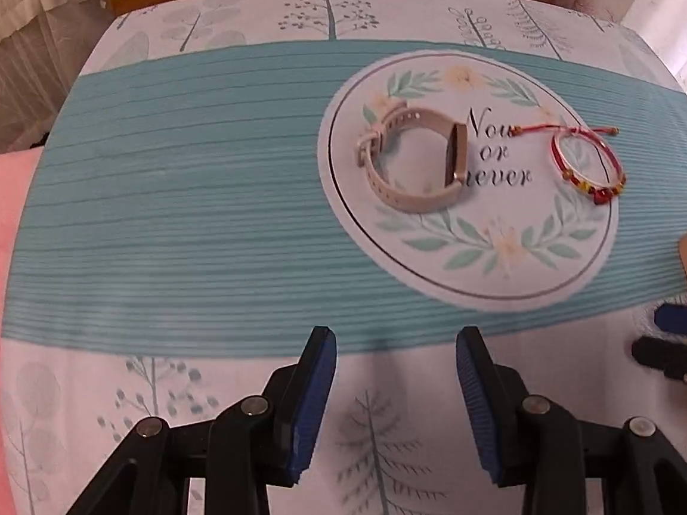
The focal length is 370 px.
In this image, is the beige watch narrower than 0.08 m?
Yes

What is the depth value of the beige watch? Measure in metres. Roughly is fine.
0.21 m

